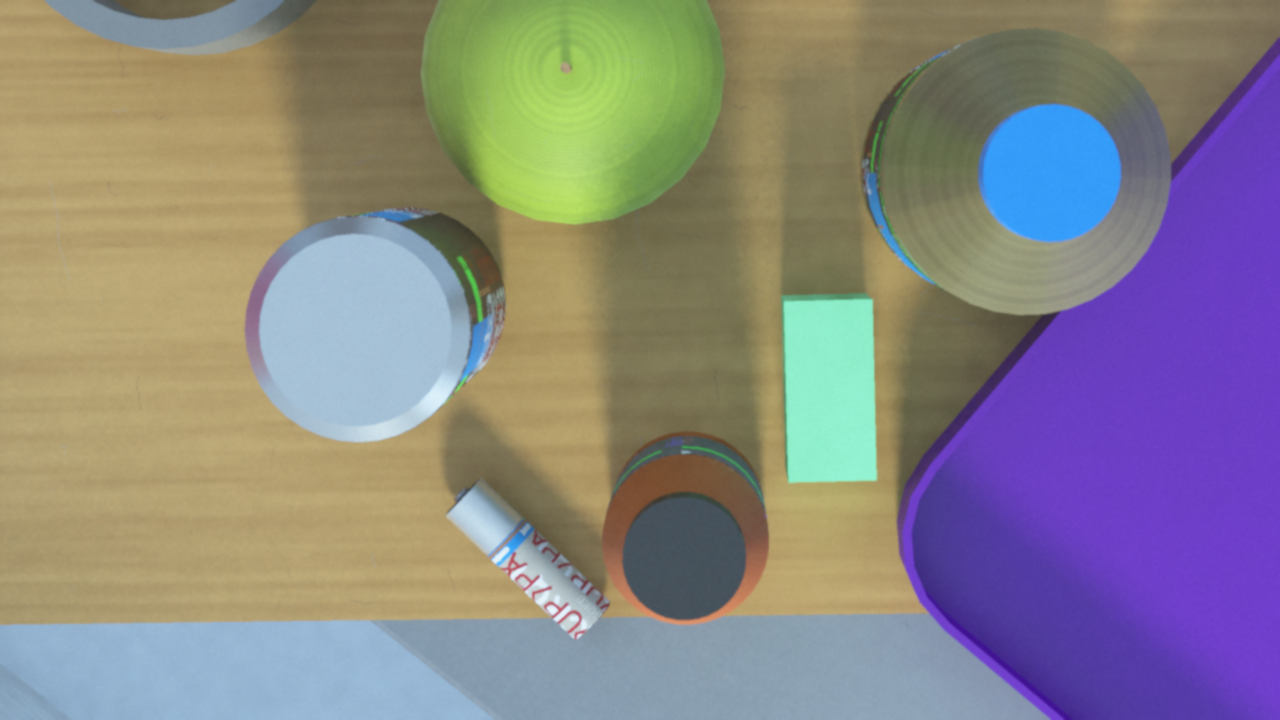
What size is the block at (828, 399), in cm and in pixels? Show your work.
True span ≈ 4.9 cm
Endpoints: (826, 294), (831, 480)
Apparent span = √((831 - 826)² + (480 - 294)²) = 186 px
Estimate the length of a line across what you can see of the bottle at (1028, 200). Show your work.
True span ≈ 6.7 cm
Endpoints: (965, 43), (1071, 307)
Apparent span = √((1071 - 965)² + (307 - 43)²) = 284 px
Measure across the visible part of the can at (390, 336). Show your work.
True span ≈ 5.2 cm
Endpoints: (296, 234), (448, 399)
Apparent span = √((448 - 296)² + (399 - 234)²) = 224 px
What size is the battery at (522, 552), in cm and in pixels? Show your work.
True span ≈ 5.1 cm
Endpoints: (459, 492), (594, 622)
Apparent span = √((594 - 459)² + (622 - 492)²) = 187 px
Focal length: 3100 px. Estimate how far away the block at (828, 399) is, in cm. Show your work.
Depth = focal length × true span / apparent span = 3100 × 4.9 / 186 = 81.7 cm
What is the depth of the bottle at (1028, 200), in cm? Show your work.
Depth = focal length × true span / apparent span = 3100 × 6.7 / 284 = 73.1 cm
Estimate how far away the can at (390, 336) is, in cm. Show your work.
Depth = focal length × true span / apparent span = 3100 × 5.2 / 224 = 72.0 cm
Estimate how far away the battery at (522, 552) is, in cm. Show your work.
Depth = focal length × true span / apparent span = 3100 × 5.1 / 187 = 84.5 cm
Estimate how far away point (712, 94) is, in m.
0.798
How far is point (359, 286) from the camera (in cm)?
72.1
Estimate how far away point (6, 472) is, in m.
0.861
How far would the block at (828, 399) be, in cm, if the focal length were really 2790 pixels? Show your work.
Depth = focal length × true span / apparent span = 2790 × 4.9 / 186 = 73.5 cm
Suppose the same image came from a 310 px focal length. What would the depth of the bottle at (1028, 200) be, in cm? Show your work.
Depth = focal length × true span / apparent span = 310 × 6.7 / 284 = 7.3 cm
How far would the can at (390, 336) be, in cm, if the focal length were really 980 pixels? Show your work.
Depth = focal length × true span / apparent span = 980 × 5.2 / 224 = 22.8 cm
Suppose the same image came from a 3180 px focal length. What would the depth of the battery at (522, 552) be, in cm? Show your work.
Depth = focal length × true span / apparent span = 3180 × 5.1 / 187 = 86.7 cm
